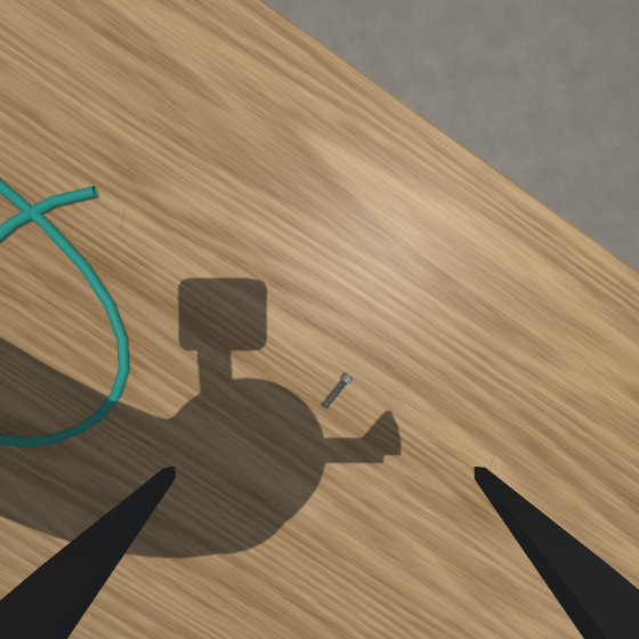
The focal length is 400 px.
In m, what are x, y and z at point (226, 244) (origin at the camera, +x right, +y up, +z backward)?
(-0.052, 0.042, -0.226)

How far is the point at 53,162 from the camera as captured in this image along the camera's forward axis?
0.222 meters

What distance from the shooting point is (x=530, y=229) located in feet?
0.733

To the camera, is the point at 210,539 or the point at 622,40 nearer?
the point at 210,539

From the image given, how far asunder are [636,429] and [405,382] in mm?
138

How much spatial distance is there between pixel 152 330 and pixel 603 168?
1243mm

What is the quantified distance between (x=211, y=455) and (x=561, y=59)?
4.199 ft

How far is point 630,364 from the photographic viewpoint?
23.1 centimetres

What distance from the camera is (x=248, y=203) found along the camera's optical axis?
0.733 ft

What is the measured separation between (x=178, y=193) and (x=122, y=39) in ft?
0.277

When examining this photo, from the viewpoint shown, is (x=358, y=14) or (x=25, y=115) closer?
(x=25, y=115)

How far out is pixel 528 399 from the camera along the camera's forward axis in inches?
9.22

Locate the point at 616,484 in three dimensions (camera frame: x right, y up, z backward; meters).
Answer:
(0.177, -0.098, -0.239)

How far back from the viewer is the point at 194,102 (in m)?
0.218

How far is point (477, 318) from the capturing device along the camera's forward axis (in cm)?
22.9

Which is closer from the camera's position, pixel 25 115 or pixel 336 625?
pixel 25 115

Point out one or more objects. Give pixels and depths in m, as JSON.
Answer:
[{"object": "bolt", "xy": [337, 390], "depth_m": 0.230}]

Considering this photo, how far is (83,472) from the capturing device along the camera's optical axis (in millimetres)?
242
